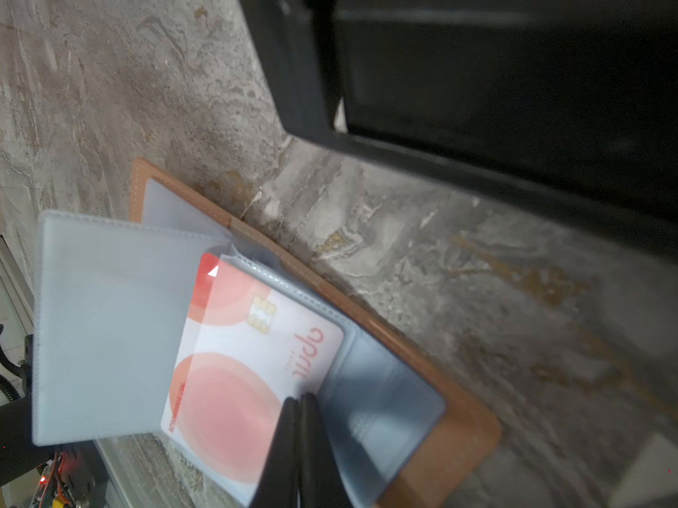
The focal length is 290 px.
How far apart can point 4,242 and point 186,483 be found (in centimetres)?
45.6

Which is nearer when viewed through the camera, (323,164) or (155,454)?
(323,164)

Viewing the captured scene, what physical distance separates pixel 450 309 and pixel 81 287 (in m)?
0.112

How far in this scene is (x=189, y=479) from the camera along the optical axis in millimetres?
149

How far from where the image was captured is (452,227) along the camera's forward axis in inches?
3.08

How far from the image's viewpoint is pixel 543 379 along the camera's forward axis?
7.3cm

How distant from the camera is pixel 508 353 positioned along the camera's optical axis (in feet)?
0.249

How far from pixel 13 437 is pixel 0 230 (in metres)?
0.345

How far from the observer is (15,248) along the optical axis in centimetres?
29.8

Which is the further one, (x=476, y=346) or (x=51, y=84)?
(x=51, y=84)

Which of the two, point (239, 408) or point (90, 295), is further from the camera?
point (239, 408)

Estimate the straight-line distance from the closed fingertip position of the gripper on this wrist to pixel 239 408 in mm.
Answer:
25

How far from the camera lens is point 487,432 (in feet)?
0.257

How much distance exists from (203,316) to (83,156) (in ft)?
0.587

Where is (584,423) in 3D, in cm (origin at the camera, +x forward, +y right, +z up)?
(7.1, 5.2, -3.4)

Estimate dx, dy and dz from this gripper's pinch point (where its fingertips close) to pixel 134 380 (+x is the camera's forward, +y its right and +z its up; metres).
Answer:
(0.007, -0.064, 0.003)

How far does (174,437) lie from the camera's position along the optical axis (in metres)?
0.115

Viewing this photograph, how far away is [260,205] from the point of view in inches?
4.19

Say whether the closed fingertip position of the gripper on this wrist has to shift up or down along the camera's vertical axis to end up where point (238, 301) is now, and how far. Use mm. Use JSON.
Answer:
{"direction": "up", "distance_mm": 34}

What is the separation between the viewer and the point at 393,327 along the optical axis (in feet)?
0.288

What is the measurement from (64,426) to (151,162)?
0.116 metres

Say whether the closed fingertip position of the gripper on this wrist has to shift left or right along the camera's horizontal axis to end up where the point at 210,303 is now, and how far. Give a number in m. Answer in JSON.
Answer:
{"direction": "left", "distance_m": 0.030}

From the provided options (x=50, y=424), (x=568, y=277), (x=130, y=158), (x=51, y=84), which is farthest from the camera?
(x=51, y=84)

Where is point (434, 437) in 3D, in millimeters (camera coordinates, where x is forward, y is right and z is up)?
(82, 25, -46)

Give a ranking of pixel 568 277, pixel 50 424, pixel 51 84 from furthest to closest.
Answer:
1. pixel 51 84
2. pixel 50 424
3. pixel 568 277

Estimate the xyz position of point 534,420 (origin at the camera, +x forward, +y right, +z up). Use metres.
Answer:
(0.075, 0.045, -0.037)
